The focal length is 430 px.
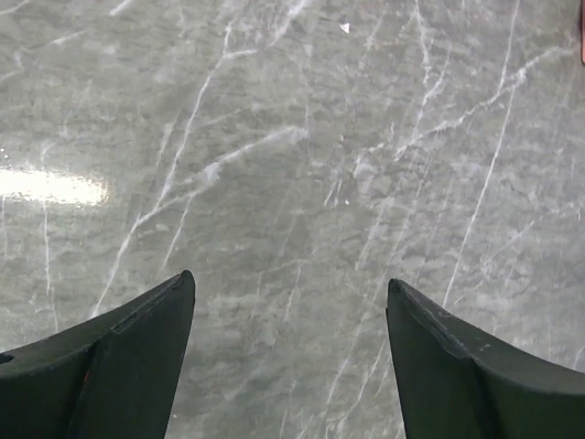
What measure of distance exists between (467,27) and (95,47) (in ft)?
1.206

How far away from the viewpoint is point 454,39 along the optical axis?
449 millimetres

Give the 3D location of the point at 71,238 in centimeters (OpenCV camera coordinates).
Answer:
(-14.8, 1.3, 29.2)

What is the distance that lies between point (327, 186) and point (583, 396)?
334 millimetres

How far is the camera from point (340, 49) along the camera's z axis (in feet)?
1.282

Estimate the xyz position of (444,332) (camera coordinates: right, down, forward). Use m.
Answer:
(0.034, 0.025, 0.094)

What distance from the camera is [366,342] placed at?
14.83 inches

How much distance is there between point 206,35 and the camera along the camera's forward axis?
34.2cm

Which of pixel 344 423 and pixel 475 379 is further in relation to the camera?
pixel 344 423

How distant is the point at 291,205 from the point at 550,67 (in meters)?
0.386

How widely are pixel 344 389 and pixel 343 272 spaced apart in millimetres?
100

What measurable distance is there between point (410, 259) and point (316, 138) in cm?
14.3

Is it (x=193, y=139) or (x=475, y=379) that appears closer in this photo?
(x=475, y=379)

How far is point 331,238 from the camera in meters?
0.371

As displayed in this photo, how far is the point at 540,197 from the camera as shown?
485 mm

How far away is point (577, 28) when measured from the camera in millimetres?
538

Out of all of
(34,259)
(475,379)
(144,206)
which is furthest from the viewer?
(144,206)

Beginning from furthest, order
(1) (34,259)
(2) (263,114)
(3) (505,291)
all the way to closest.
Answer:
(3) (505,291)
(2) (263,114)
(1) (34,259)

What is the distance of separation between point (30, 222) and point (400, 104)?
0.323 meters

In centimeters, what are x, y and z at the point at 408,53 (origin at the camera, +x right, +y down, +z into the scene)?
(11.3, -16.2, 42.2)

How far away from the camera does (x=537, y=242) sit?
0.477 m

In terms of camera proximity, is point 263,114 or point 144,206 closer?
point 144,206

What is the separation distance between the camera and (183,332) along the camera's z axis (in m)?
0.137
